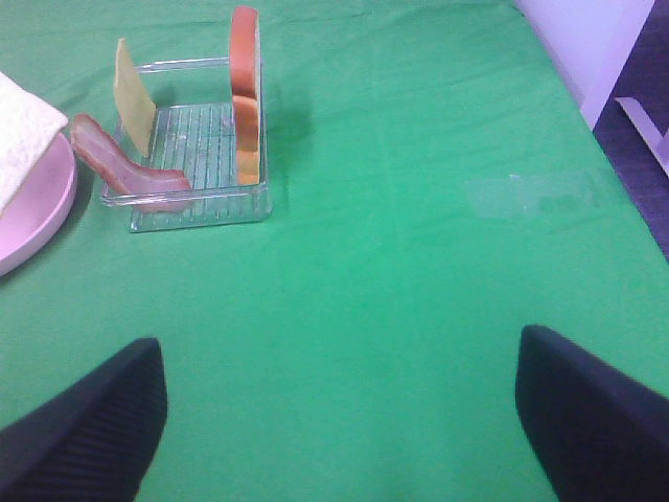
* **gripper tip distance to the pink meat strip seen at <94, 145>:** 36.4 centimetres.
